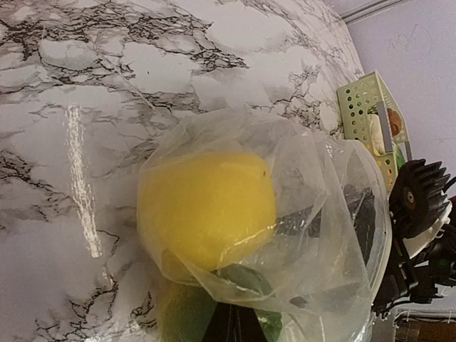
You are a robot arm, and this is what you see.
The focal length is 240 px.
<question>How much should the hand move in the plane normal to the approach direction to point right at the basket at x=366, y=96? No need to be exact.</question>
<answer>The gripper should go 0.21 metres right and 0.06 metres up.</answer>
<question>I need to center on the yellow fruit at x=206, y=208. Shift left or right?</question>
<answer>Left, no doubt.</answer>
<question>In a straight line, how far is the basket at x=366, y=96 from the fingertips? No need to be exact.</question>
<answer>Looks like 0.37 metres.</answer>
